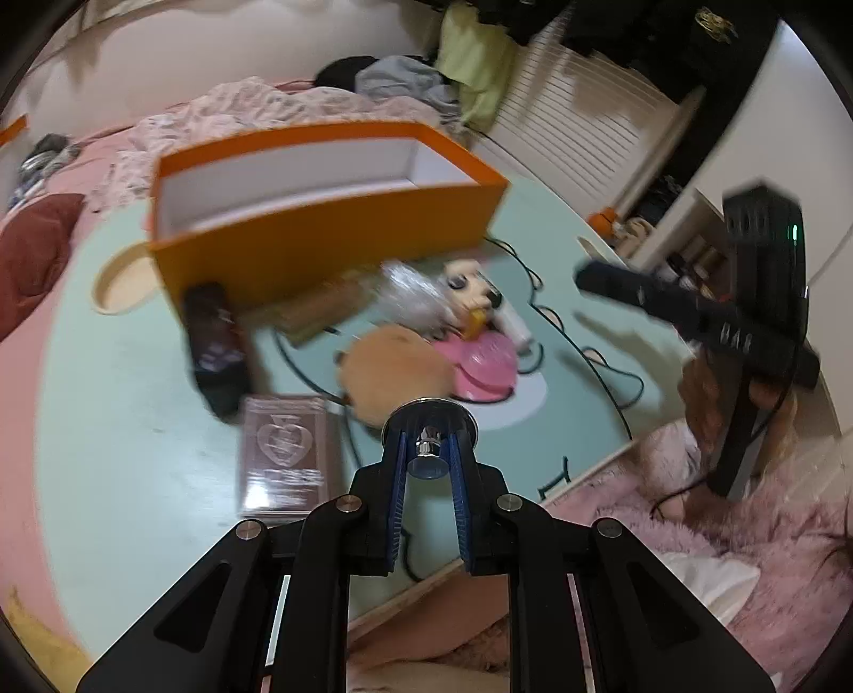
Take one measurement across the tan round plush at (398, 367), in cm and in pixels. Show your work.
Actual size ≈ 4.8 cm
Edge pixels: (346, 392), (436, 350)
Size in pixels = √((436 − 346)² + (392 − 350)²) = 99 px
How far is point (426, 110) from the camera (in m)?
0.929
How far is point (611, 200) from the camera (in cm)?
66.4
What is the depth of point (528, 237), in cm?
30.9
